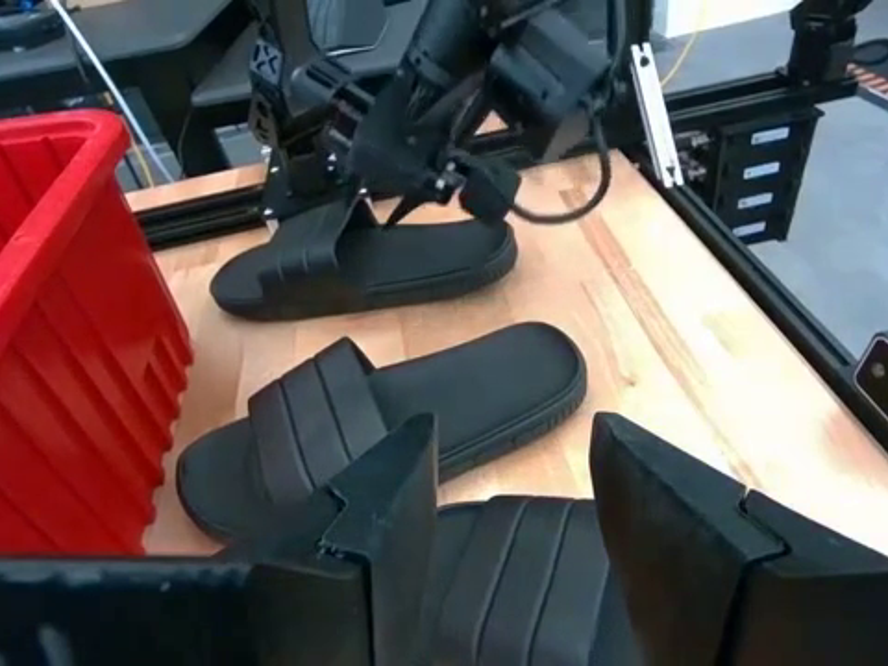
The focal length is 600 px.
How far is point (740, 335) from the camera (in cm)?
48.2
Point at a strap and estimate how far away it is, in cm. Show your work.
Position in the image: (317, 424)
Opposite edges: (255, 462), (369, 386)
Size in the image = sqrt((369 - 255)^2 + (462 - 386)^2) = 137 px
True size: about 8.6 cm
Depth = focal length * true size / size in the image = 600 * 8.6 / 137 = 37.7 cm
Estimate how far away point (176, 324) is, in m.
0.53
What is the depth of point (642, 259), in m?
0.58
